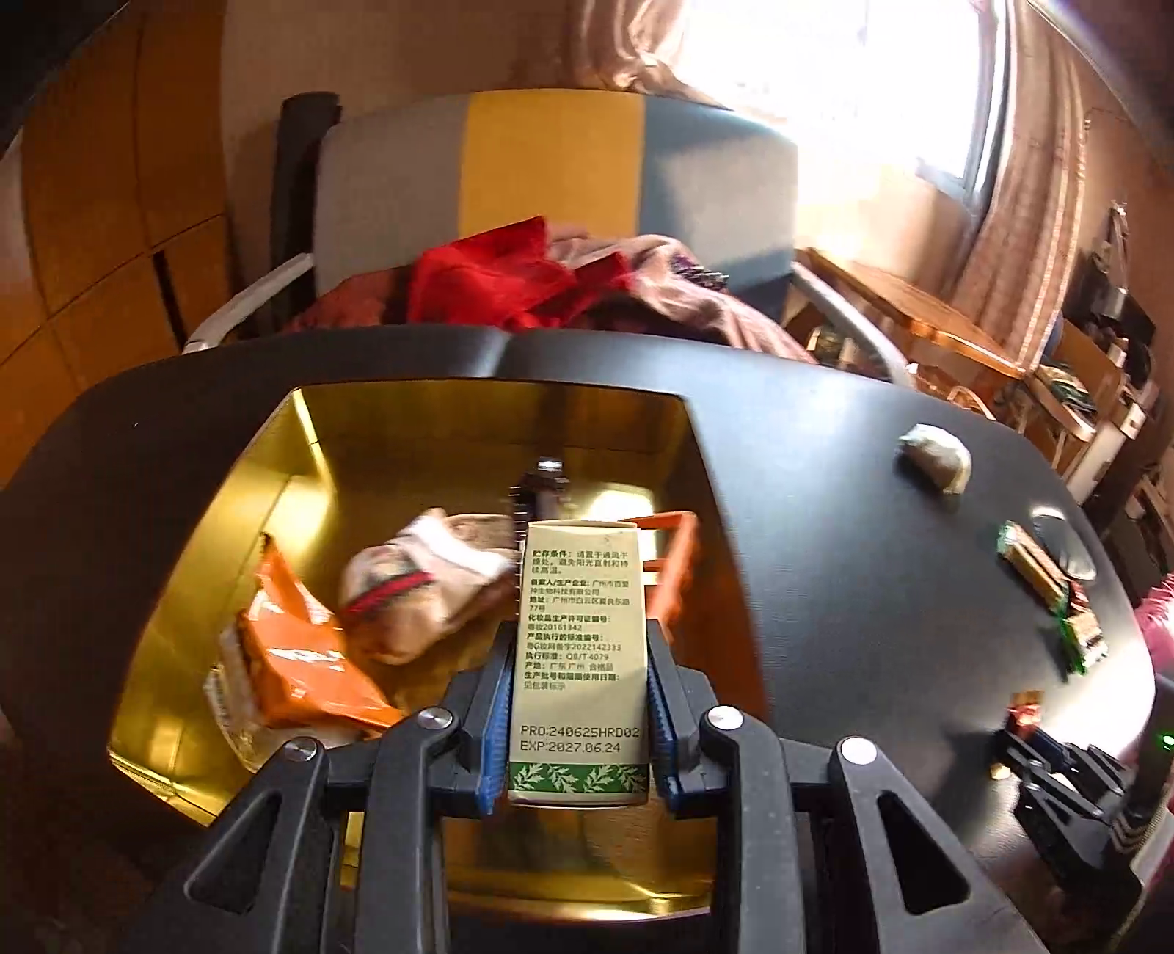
To grasp the small green-and-cream carton, the gripper must open about 0.03 m.
Taking depth into account, the open gold-lined box at pixel [219, 587] and the small green-and-cream carton at pixel [579, 660] are 0.23 m apart.
Taking depth into account, the orange packet at pixel [301, 660] and the orange plastic rack at pixel [672, 573] are 0.15 m apart.
In camera coordinates, the orange packet has a depth of 0.13 m.
